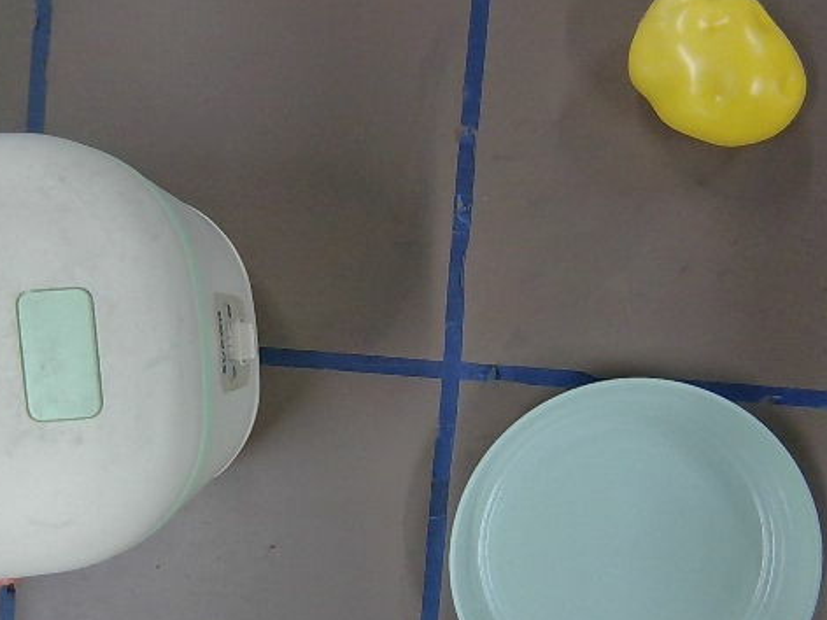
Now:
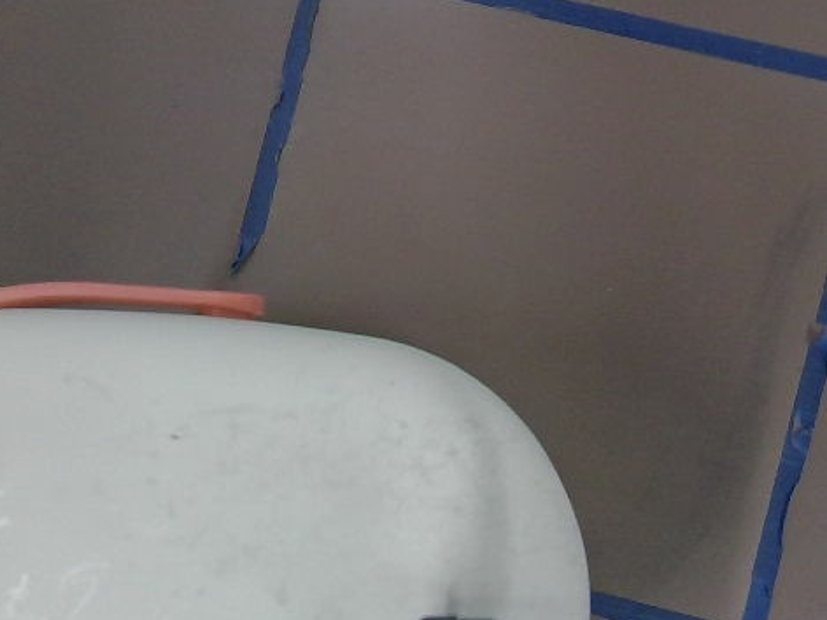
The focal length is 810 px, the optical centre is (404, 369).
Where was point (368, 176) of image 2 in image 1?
[114, 71]
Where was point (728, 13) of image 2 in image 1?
out of view
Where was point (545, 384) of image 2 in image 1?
[272, 206]
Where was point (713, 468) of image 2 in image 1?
[405, 247]
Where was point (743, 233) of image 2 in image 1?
[397, 68]
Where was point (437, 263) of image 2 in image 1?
[177, 128]
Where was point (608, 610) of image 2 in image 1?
[346, 364]
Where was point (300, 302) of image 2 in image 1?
hidden
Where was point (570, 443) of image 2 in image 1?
[298, 247]
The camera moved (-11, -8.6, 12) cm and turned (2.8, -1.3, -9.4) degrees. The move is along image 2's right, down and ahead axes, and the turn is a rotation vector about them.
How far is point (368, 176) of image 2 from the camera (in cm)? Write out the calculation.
Same point in image 1: (114, 71)
Lens distortion: small
Without the rotation = (114, 71) rotated by (-2.8, 1.3, 9.4) degrees = (187, 76)
Shift in x = 187 - 368 = -181 px
Pixels from centre = 187 - 404 = -217 px
Depth = (focal length · move right - pixels from centre · move ahead) / shift = (810 · (-11) - (-217) · 12) / (-181) = (-8910 - (-2604)) / (-181) = -6306 / (-181) = 34.8 cm
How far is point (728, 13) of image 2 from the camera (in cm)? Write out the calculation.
Same point in image 1: out of view, so can't triangulate
Estimated depth ≈ 33.9 cm
